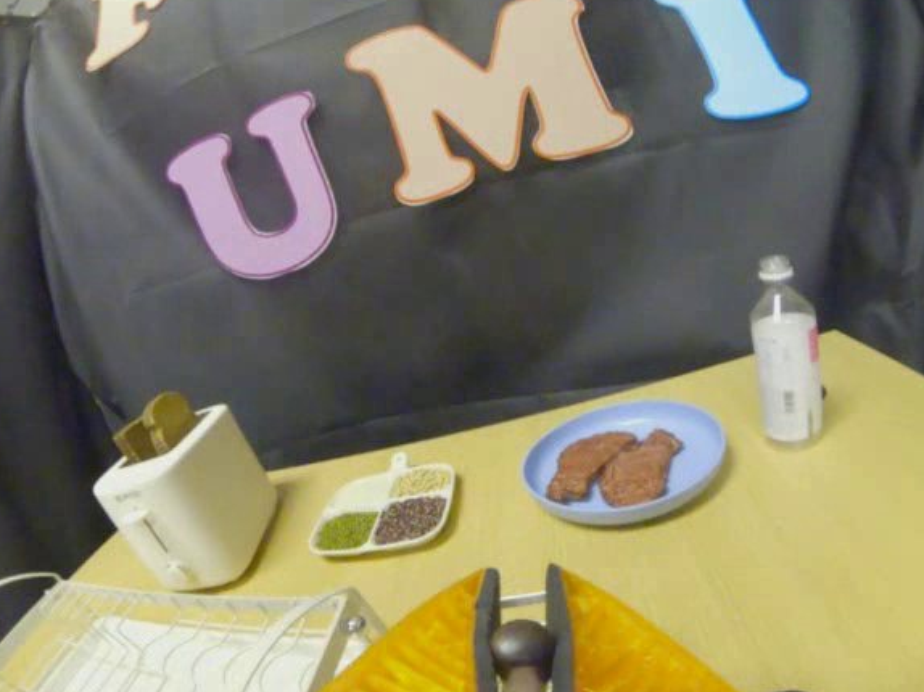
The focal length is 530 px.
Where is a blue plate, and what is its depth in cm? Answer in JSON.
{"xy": [683, 419], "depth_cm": 54.1}
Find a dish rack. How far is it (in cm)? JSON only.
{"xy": [161, 652], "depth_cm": 34.3}
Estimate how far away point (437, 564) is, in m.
0.456
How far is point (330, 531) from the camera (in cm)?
51.9
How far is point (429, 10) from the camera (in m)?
0.639
